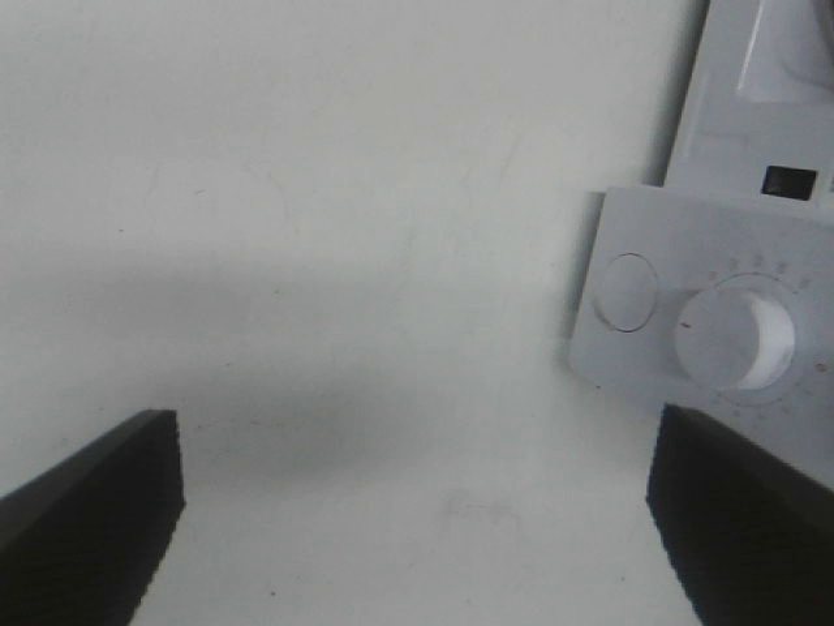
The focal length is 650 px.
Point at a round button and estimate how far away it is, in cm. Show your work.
Location: (627, 290)
Endpoints: (624, 254), (624, 331)
Size in the image = 331 - 254 = 77 px
Real size: about 3.5 cm
Distance = focal length * real size / size in the image = 650 * 3.5 / 77 = 29.5 cm
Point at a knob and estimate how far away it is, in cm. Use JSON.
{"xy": [738, 341], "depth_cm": 22.6}
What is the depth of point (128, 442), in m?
0.101
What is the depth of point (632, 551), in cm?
42.1
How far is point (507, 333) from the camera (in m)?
0.331
